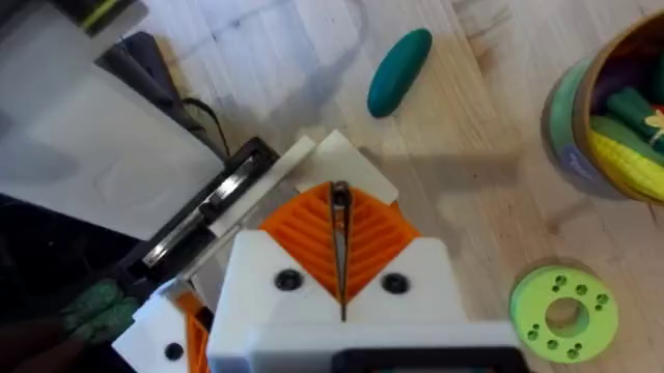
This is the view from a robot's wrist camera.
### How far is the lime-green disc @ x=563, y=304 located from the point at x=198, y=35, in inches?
17.7 in

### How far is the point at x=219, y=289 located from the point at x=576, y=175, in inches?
14.6 in

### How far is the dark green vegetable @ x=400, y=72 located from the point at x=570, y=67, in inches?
6.2 in

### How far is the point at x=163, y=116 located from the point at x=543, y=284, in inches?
13.5 in

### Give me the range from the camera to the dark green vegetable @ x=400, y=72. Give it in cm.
34.1 cm

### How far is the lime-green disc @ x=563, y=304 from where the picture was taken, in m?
0.362 m

